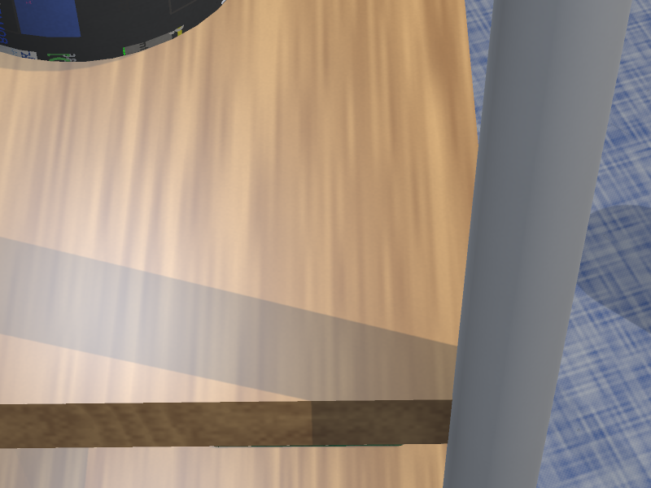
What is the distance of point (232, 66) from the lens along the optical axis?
384 millimetres

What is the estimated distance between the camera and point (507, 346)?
290 millimetres

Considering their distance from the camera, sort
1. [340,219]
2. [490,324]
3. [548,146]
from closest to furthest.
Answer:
[548,146]
[490,324]
[340,219]

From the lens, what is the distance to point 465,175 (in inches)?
14.21

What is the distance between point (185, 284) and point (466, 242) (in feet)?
0.207

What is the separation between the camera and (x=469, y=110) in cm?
37.4

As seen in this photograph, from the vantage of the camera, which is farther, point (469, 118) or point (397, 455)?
point (397, 455)

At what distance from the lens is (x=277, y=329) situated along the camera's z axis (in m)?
0.334

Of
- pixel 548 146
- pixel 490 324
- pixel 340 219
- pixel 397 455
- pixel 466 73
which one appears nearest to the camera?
pixel 548 146

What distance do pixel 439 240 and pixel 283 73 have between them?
64mm

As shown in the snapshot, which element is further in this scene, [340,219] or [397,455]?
[397,455]

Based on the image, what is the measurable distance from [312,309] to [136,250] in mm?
42

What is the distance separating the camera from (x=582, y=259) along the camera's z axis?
86.5cm

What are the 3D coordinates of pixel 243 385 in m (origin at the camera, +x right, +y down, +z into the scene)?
(-0.017, 0.030, 0.325)

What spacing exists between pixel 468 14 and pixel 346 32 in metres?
0.611

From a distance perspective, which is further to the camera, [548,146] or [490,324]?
[490,324]

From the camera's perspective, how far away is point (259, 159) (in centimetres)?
36.4

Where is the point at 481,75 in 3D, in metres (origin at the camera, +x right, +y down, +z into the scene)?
(0.095, -0.103, 0.955)

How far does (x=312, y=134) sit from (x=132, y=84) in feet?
0.154

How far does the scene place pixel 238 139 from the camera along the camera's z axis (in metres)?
0.368

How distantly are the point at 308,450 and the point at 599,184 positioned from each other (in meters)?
0.472

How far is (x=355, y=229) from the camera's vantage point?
13.82 inches

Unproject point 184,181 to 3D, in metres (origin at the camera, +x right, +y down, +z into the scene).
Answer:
(-0.033, -0.014, 0.360)
